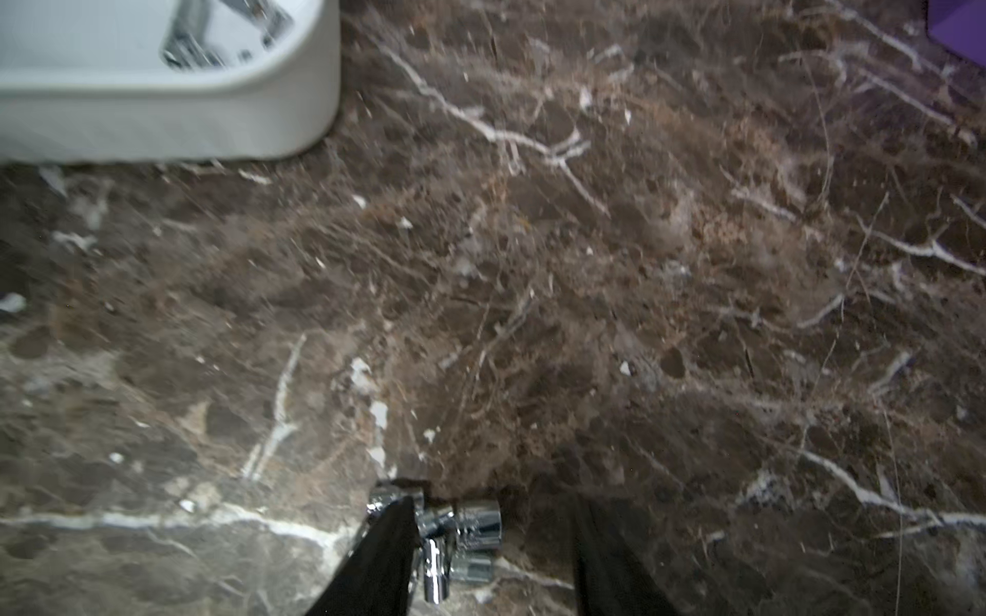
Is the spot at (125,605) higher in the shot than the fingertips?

No.

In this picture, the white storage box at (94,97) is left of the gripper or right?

Left.

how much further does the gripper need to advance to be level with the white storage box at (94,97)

92 mm.

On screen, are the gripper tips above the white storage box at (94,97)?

No.

